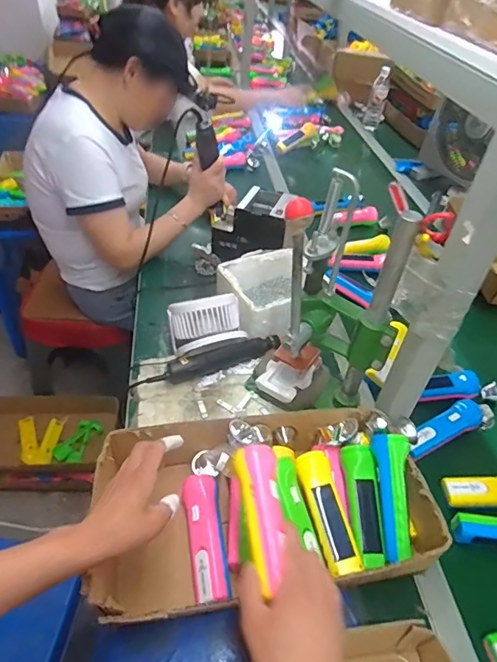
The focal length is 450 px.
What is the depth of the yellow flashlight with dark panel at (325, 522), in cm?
58.4
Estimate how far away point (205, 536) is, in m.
0.59
